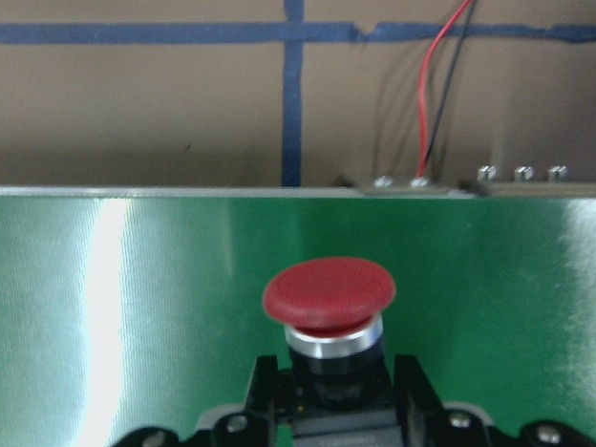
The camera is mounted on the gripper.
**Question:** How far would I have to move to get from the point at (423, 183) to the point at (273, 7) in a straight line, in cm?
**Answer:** 12.2 centimetres

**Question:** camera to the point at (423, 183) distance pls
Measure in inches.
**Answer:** 7.1 inches

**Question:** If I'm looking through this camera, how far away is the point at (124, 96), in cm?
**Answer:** 23.4 centimetres

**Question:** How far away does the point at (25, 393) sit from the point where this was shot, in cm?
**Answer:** 19.0 centimetres

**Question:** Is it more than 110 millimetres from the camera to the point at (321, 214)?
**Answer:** Yes

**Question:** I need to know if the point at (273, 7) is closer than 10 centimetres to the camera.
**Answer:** No

